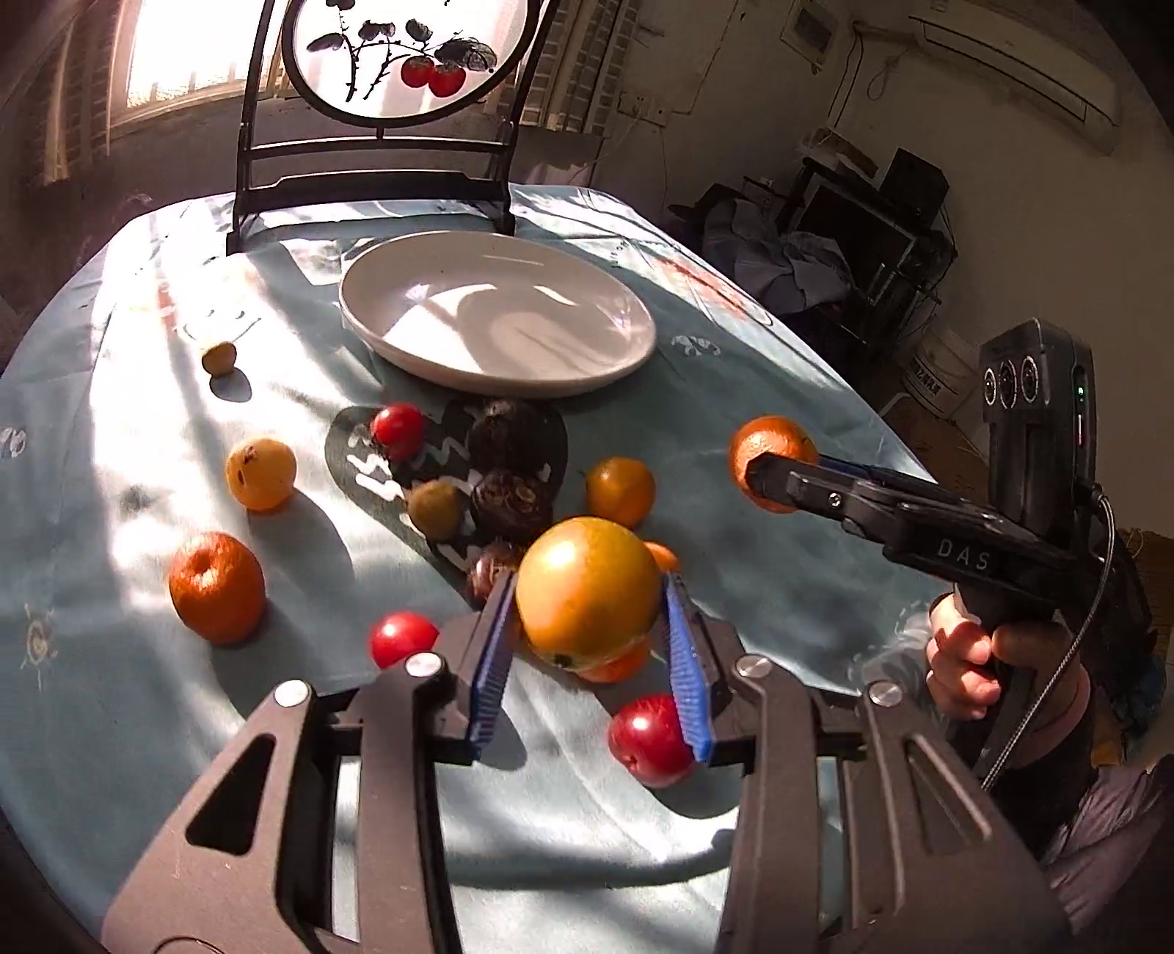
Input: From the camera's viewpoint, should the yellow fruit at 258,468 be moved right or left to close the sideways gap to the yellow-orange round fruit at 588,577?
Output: Right.
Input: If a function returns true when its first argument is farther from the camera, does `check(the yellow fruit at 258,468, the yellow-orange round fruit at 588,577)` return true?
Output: Yes.
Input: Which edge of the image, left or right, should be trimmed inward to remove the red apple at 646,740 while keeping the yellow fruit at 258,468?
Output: Right.
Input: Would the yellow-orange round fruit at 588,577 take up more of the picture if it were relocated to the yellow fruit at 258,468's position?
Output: No.
